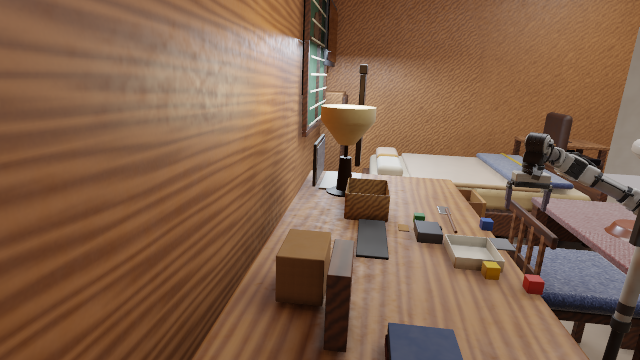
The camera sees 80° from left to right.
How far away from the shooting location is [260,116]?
84.29 inches

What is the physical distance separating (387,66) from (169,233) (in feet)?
14.80

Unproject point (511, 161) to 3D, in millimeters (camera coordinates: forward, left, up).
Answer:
(4270, -2132, 206)

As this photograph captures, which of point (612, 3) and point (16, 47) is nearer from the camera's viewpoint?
point (16, 47)

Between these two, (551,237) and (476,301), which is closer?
(476,301)

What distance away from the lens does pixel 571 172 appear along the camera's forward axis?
1.47 m

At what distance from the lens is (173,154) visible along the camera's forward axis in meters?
1.20

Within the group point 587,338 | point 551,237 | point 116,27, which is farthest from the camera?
point 587,338

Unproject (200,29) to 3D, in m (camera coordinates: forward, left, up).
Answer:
(1.322, 0.412, 0.519)

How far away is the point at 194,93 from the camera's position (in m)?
1.31

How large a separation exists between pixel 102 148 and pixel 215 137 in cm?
66.2

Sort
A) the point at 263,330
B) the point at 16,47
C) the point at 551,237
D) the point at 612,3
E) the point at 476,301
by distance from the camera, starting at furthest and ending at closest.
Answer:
the point at 612,3
the point at 551,237
the point at 476,301
the point at 263,330
the point at 16,47

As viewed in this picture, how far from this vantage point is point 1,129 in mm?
627

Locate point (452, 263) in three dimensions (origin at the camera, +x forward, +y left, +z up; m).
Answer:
(1.492, -0.515, -0.325)

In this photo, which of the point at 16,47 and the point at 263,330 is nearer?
the point at 16,47

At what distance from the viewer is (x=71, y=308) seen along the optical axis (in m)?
0.81

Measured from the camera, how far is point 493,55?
195.18 inches

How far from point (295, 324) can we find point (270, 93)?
1.56m

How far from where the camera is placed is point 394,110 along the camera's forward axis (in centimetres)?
529.3

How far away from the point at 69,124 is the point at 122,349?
23.67 inches

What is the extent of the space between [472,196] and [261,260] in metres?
1.83

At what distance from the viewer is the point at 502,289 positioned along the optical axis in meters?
1.33

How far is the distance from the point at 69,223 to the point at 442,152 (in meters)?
5.11
